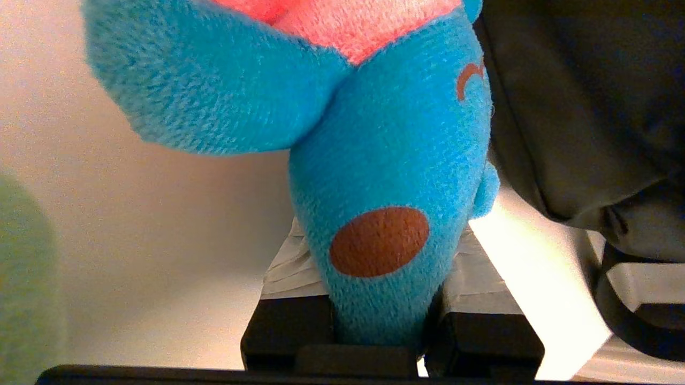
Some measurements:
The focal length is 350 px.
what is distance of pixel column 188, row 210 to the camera I'd estimate 14.1 cm.
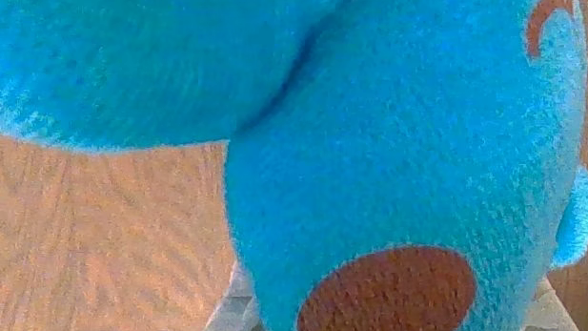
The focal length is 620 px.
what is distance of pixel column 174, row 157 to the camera I'd estimate 58.9 cm.
